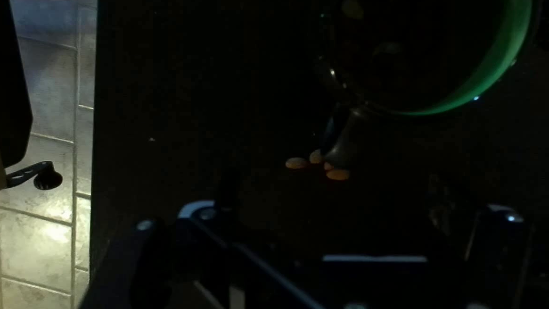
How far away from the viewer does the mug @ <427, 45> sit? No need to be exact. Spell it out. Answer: Two hundred forty millimetres.
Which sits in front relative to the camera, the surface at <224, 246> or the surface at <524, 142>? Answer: The surface at <224, 246>.
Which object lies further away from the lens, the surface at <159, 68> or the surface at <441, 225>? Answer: The surface at <159, 68>.
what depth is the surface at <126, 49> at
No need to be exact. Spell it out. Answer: Two hundred seventy-five millimetres.
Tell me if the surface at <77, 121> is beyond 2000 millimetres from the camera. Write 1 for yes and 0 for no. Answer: 0
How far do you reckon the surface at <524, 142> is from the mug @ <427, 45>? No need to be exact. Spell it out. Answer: One hundred ten millimetres.
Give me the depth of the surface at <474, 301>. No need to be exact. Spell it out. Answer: Seventy-four millimetres.
